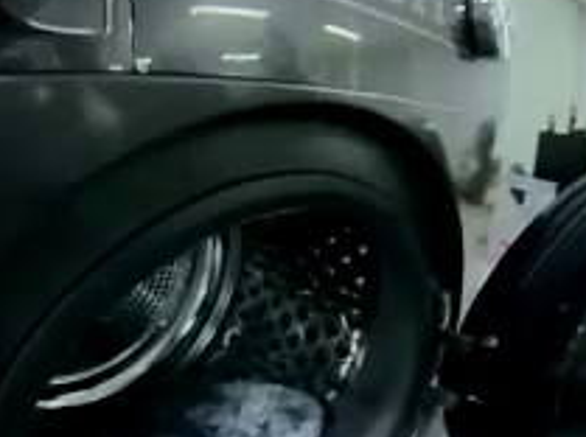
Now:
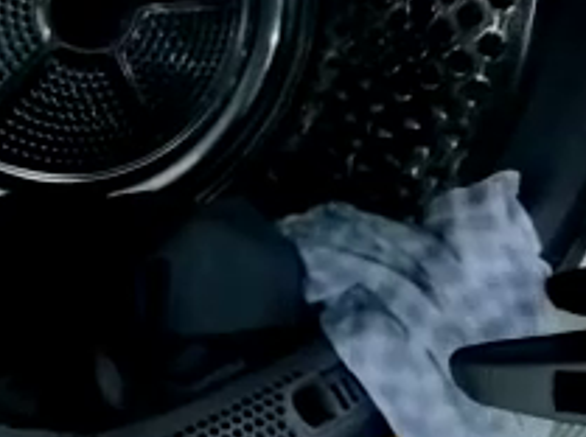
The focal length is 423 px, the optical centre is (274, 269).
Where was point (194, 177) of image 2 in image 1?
[147, 381]
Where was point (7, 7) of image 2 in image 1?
hidden
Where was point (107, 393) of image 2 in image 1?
out of view
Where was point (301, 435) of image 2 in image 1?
out of view
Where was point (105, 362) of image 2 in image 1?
out of view
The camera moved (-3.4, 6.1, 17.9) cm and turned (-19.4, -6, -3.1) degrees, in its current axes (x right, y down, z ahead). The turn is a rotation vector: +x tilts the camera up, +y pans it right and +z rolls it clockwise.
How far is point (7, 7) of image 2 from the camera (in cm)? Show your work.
In image 1: hidden, so can't triangulate
Estimated depth ≈ 35.7 cm
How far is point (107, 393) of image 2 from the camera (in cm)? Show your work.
In image 1: out of view, so can't triangulate
Estimated depth ≈ 22.7 cm
